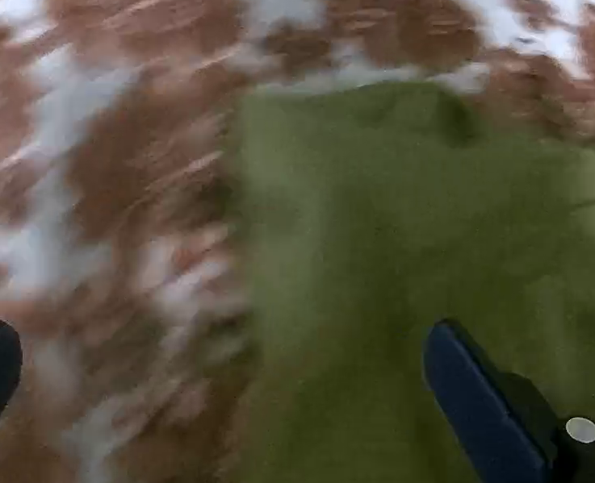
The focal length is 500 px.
### What is the distance between the camera and pixel (256, 89)?
40.4 centimeters

### Using depth, how far is pixel (523, 243) from pixel (266, 286)?
18.5 centimeters

### Estimate the camera's range to pixel (266, 286).
32.4 centimeters

### In the actual world, pixel (148, 250) is how far from pixel (56, 61)?
20.7 centimeters

### Less than 80 centimeters from the camera: is that where pixel (148, 250) is? True or false?
True

### Depth-wise, pixel (56, 61) or pixel (523, 243): which comes first?
Pixel (523, 243)

